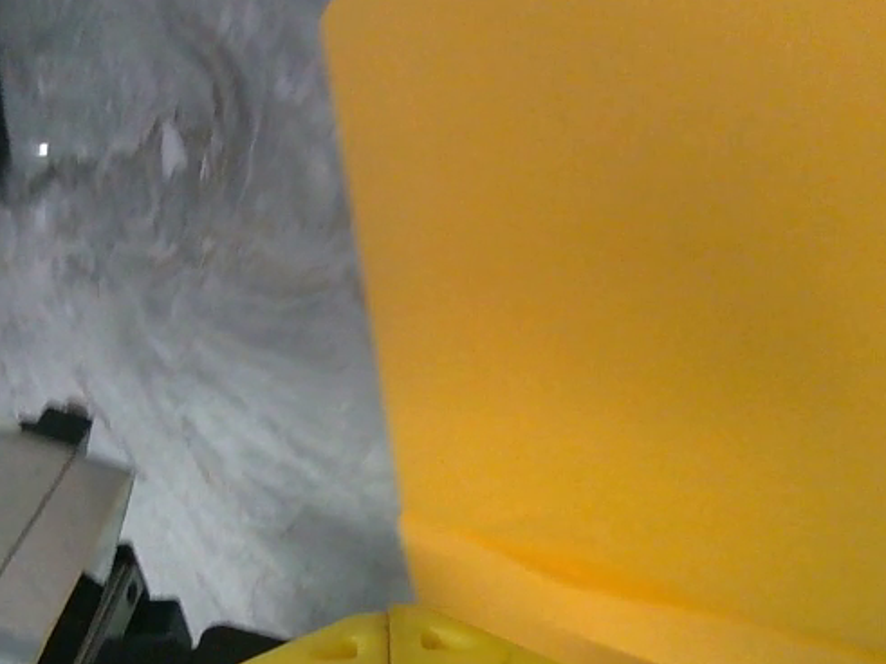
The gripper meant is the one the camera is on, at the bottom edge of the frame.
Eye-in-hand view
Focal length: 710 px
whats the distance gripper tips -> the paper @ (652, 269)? 0.061 meters
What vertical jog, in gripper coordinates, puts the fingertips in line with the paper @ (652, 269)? 0.045 meters up
